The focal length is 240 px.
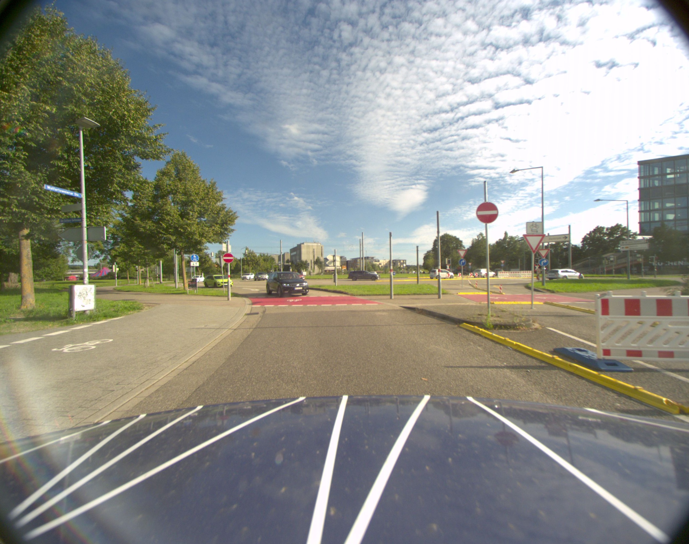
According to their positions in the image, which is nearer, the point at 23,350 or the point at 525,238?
the point at 23,350

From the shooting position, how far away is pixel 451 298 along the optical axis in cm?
1328

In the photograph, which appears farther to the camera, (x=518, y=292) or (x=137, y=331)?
(x=518, y=292)

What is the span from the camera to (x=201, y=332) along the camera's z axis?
7061 millimetres

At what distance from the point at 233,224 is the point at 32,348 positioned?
18013 millimetres

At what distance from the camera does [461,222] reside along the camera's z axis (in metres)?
6.66

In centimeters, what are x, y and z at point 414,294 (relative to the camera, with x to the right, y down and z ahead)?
(427, 127, 1504)

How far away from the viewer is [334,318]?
27.9ft

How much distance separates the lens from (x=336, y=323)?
305 inches

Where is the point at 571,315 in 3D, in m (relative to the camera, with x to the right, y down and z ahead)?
(7.81, 1.40, 8.38)

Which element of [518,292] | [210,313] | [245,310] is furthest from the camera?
[518,292]

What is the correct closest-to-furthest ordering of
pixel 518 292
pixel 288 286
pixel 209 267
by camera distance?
pixel 288 286 < pixel 518 292 < pixel 209 267

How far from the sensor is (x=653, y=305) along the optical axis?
994 cm

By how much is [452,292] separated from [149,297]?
21.8 metres

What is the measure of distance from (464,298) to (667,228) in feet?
237

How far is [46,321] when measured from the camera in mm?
8480

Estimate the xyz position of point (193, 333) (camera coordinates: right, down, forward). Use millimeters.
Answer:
(-4395, 1684, 6969)

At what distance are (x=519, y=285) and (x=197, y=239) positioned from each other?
2873cm

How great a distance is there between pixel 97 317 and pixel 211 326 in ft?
15.2

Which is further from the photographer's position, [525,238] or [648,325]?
[525,238]

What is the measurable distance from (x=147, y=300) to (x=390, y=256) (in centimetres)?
1540

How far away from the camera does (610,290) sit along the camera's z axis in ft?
55.4

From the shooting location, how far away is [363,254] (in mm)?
47048
